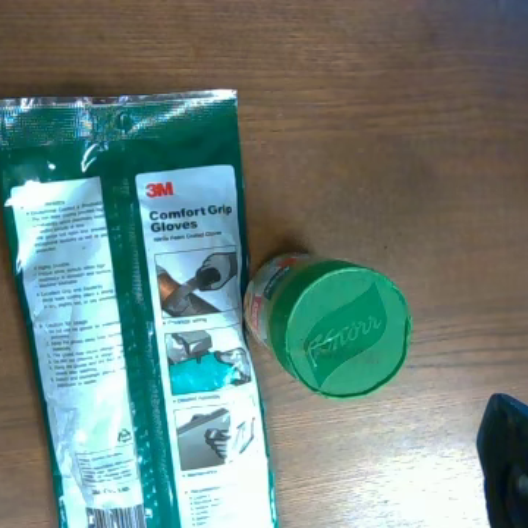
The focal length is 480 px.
lateral and vertical gripper move to the packet seen at [118, 166] (cm; count right and up as positive): -5.5, 0.3
gripper approach distance the packet seen at [118, 166] (cm): 19.9
the green-lidded jar seen at [326, 310] offset left or right of the fingertips (cm; positive means right): 5.3
